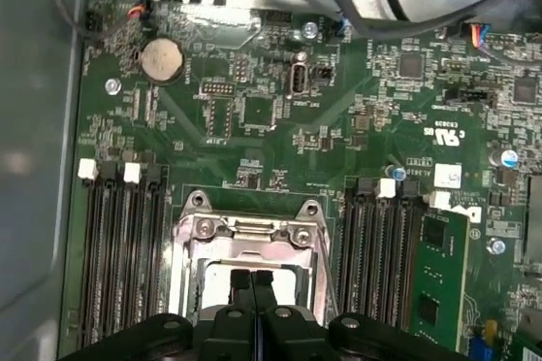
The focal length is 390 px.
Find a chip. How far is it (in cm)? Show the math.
Pixel: (429, 308)
Opposite edges: (426, 321), (429, 297)
Apparent size = sqrt((429 - 426)^2 + (321 - 297)^2) = 24 px
Physical size ≈ 1.1 cm
Depth = focal length * physical size / apparent size = 390 * 1.1 / 24 = 17.9 cm
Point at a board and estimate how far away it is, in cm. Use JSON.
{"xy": [267, 134], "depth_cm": 18.9}
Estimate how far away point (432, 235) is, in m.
0.170
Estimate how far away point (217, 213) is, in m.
0.184
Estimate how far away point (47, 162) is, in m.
0.166
